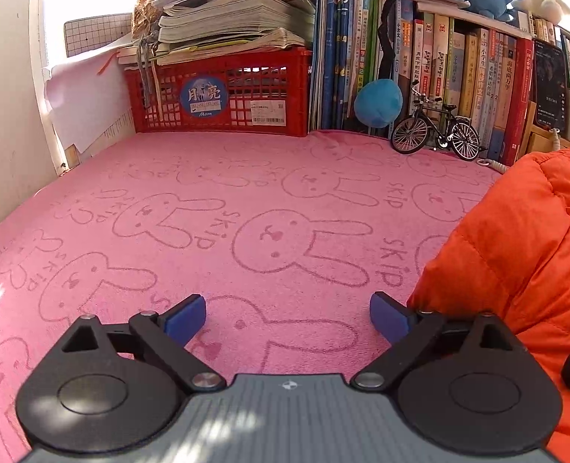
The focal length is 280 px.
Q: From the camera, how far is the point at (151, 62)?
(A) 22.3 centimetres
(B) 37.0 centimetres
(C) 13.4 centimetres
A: (B) 37.0 centimetres
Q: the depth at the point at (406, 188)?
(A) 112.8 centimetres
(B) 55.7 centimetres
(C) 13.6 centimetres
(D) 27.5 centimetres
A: (D) 27.5 centimetres
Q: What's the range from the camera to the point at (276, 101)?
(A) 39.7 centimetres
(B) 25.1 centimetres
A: (A) 39.7 centimetres
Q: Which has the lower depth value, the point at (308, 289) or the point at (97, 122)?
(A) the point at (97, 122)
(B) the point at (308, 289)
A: (B) the point at (308, 289)
